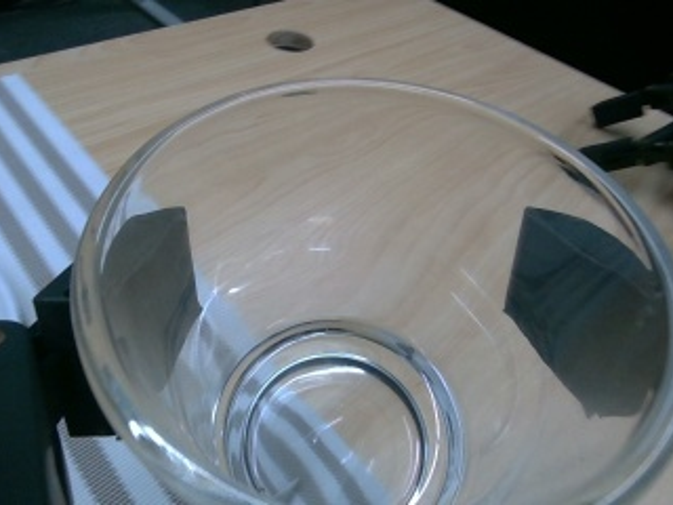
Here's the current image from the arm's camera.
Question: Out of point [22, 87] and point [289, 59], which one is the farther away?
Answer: Point [289, 59].

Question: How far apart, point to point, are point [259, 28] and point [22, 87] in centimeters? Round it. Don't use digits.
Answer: Twenty-three centimetres.

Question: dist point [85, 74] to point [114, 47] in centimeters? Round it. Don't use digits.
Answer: Five centimetres.

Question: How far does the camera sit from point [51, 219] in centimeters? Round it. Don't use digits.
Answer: Twenty-seven centimetres.

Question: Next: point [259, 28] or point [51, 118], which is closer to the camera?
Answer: Point [51, 118].

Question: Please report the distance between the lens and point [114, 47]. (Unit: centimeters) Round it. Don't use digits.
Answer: Forty-one centimetres.

